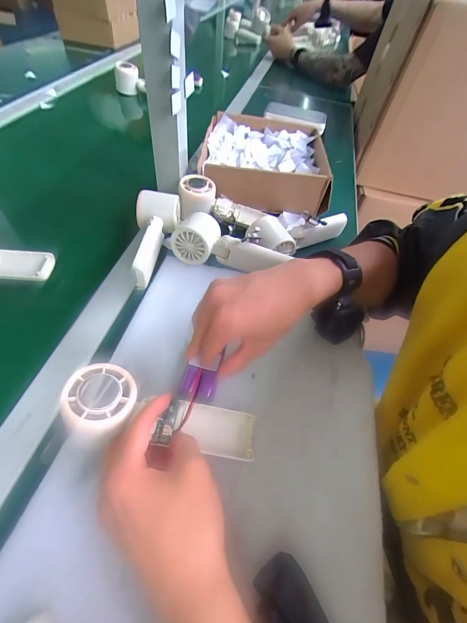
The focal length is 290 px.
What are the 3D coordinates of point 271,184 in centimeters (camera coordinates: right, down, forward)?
(6.1, -20.4, 47.1)

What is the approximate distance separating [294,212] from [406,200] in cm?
40.3

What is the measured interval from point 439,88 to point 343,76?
1.810ft

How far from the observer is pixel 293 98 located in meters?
1.021

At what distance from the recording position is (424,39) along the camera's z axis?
0.549 m

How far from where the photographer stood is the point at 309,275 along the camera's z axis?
0.899ft

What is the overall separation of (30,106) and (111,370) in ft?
2.469

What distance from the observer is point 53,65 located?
38.30 inches

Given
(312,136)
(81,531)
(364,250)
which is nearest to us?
(81,531)

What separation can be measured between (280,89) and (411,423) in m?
1.060

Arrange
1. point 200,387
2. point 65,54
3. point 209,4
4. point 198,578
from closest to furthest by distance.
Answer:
point 198,578
point 200,387
point 65,54
point 209,4

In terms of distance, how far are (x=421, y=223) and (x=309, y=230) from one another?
0.460ft

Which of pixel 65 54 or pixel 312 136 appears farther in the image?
pixel 65 54

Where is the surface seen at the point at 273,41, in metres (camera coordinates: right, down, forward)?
(0.162, -1.107, 1.208)

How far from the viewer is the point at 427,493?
0.237 meters

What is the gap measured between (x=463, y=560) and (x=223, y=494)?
17.6cm

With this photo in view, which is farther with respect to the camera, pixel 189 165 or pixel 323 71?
pixel 323 71

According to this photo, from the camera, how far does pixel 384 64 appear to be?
0.749m

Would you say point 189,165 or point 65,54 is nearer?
point 189,165

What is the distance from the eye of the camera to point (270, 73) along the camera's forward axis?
1079mm

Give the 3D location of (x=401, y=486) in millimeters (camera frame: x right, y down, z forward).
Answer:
(148, 154, 259)

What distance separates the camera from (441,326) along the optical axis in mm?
269

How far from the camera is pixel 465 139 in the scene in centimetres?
62.6
